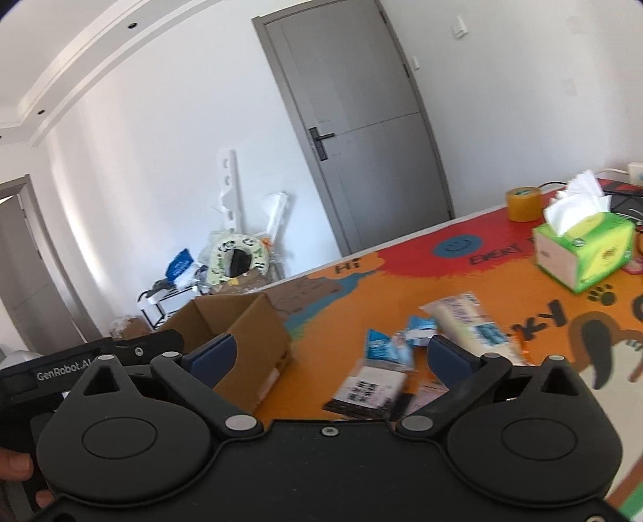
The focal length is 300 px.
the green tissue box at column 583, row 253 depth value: 247mm
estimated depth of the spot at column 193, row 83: 1623mm
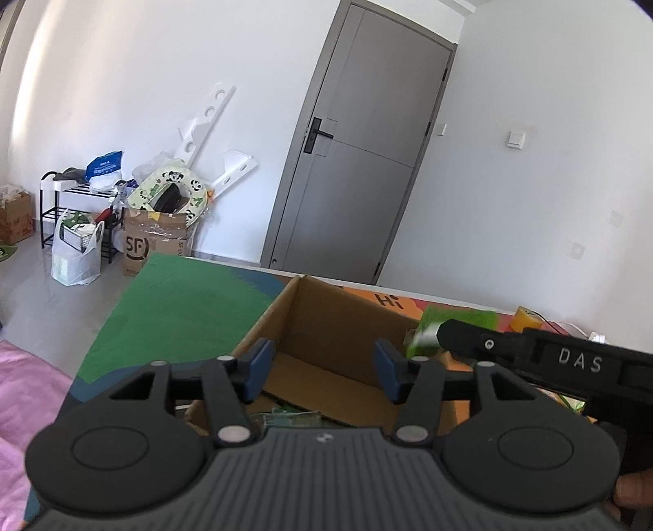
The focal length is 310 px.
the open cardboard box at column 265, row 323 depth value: 219mm
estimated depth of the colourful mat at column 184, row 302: 366mm
